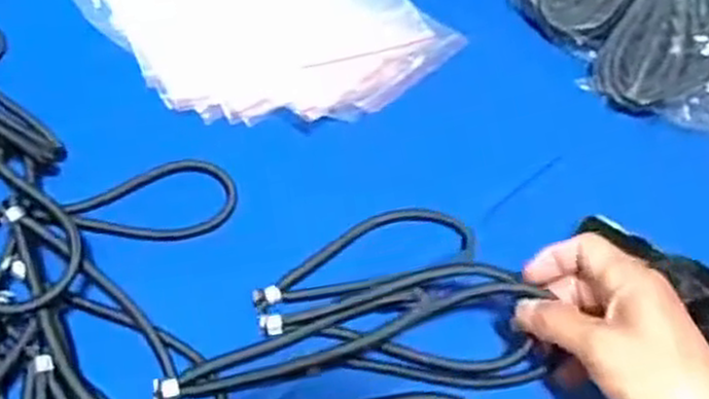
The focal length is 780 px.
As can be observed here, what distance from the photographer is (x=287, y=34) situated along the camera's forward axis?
0.670 metres

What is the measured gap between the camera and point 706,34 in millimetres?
662

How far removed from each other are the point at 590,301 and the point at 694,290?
0.113 m

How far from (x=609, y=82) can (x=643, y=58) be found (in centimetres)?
3.5

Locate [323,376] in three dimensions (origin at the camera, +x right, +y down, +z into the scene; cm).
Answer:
(-2.1, 10.8, 49.6)

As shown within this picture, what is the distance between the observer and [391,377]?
50.9cm

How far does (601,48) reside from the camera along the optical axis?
28.80 inches

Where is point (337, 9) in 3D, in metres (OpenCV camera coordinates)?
(-0.017, -0.171, 0.690)

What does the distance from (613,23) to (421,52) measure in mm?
182

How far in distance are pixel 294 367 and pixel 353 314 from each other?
0.050 m

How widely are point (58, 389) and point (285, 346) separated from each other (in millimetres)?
137

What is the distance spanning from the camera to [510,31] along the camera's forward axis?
0.768m

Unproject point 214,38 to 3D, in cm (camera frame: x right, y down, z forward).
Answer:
(-12.2, -14.0, 65.8)

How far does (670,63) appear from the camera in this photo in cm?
68.3

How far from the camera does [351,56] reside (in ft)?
2.165

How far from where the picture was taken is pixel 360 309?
511 millimetres

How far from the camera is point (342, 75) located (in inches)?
25.56
